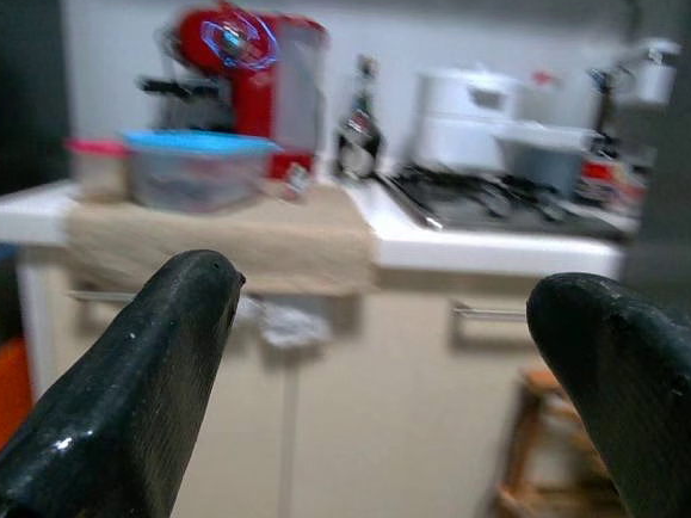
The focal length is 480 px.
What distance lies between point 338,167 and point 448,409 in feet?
1.710

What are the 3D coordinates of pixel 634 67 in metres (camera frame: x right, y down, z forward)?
(0.609, -0.404, 1.005)

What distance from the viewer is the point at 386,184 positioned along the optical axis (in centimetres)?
88.9

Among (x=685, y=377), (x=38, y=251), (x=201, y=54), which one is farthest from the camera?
(x=201, y=54)

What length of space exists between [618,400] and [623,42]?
1.233 metres

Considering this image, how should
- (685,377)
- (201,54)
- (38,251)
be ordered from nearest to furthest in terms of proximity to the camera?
(685,377)
(38,251)
(201,54)

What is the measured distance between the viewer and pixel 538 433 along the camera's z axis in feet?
1.998

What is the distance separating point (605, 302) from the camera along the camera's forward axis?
0.080m

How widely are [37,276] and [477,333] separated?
50.6cm

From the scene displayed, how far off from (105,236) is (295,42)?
47.7cm

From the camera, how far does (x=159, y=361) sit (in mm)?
66

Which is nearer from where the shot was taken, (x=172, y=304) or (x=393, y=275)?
(x=172, y=304)

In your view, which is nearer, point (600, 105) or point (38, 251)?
point (38, 251)

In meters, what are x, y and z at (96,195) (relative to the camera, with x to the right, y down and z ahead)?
(-0.281, -0.072, 0.548)

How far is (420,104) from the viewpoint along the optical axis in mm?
880

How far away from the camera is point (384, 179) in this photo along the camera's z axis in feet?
2.972

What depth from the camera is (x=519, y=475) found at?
62.9 centimetres

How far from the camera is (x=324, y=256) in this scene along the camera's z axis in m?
0.526

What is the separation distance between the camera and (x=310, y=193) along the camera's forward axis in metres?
0.728

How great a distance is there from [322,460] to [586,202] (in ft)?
2.166

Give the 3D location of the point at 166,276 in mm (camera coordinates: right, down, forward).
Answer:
(-31, 3, 85)

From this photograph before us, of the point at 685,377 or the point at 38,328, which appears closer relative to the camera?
the point at 685,377

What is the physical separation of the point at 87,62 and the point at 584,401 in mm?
1131
